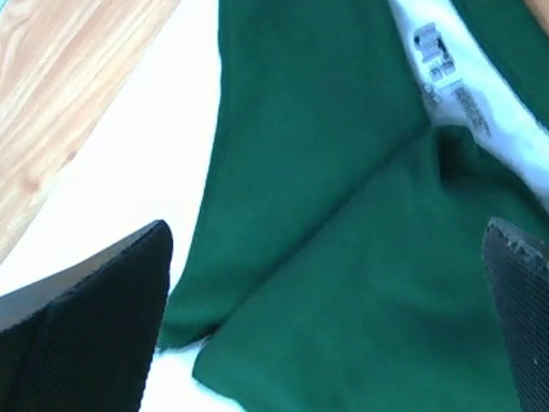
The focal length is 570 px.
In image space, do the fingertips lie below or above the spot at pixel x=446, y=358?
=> above
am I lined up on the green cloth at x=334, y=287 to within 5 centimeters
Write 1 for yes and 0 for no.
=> 0
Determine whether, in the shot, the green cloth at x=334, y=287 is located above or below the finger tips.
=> below
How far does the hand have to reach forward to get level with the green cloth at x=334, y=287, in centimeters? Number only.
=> 4.1
